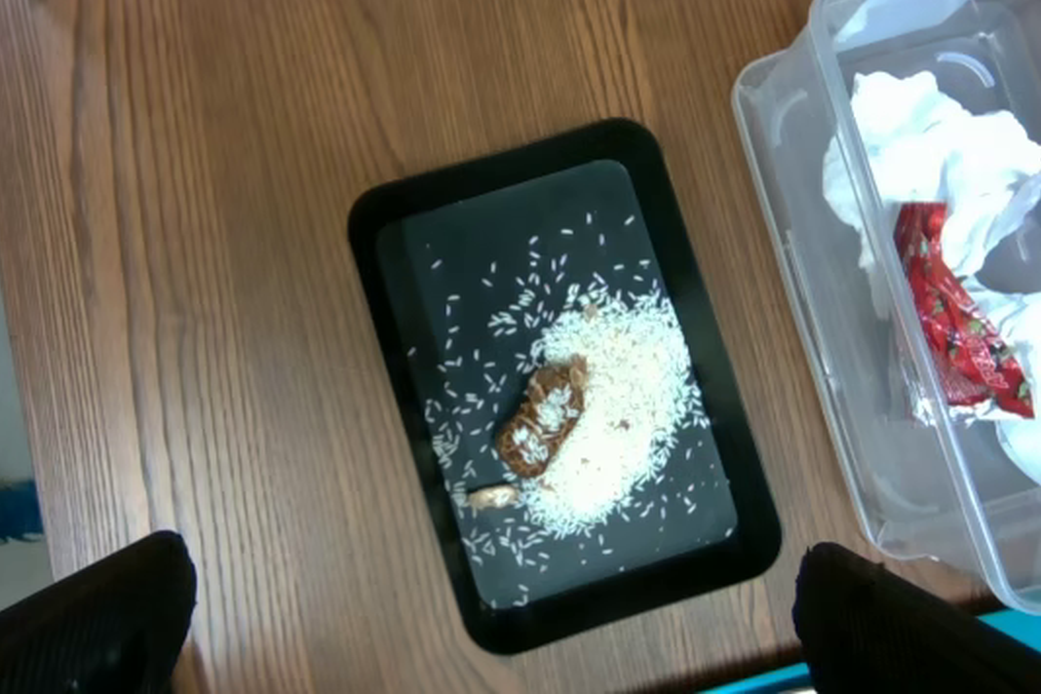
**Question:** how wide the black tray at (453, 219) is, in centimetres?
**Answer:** Approximately 19.9 cm.

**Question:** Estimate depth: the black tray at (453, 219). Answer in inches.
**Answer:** Estimated at 15.6 in.

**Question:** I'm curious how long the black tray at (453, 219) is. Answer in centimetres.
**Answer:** I make the black tray at (453, 219) about 28.7 cm.

